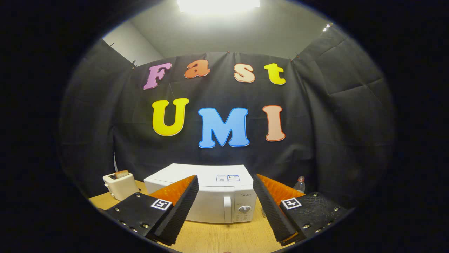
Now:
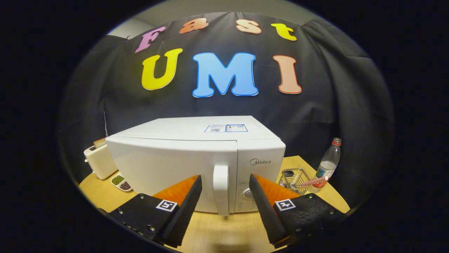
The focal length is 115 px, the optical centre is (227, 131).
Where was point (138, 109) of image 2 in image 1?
[150, 149]
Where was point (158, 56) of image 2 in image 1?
[167, 102]
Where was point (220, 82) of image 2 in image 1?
[220, 136]
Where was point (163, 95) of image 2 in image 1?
[173, 141]
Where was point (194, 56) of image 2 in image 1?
[199, 110]
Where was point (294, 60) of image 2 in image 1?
[280, 108]
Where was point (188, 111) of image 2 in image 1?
[195, 157]
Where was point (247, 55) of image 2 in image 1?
[242, 110]
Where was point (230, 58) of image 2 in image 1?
[228, 113]
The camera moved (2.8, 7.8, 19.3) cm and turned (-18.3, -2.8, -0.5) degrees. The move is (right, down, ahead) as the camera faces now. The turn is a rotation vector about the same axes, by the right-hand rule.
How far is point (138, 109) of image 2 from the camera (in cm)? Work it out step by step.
In image 1: (150, 149)
Lens distortion: too large to triangulate
Depth ~ 55.8 cm
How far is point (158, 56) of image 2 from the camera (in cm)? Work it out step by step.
In image 1: (167, 102)
Lens distortion: too large to triangulate
Depth ~ 48.8 cm
